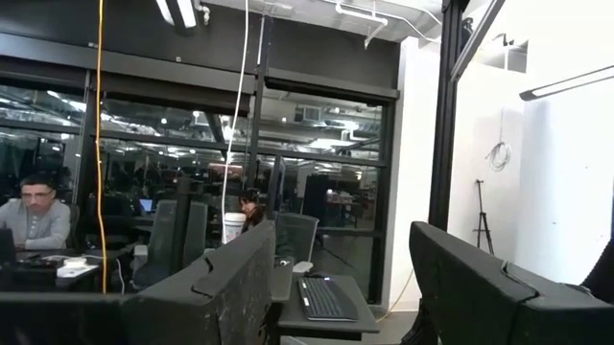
> Distance of point [444, 64] from the lens? (Unit: metres)
0.74
> Distance of point [540, 193] from the lens? (Unit: metres)
2.64
> Distance of point [169, 71] from the lens? (Unit: metres)
3.07
> Distance of point [511, 277] from the lens? (Unit: metres)
0.06
> Distance of point [334, 66] from the lens? (Unit: metres)
3.39
> Distance of point [519, 184] from the lens? (Unit: metres)
2.82
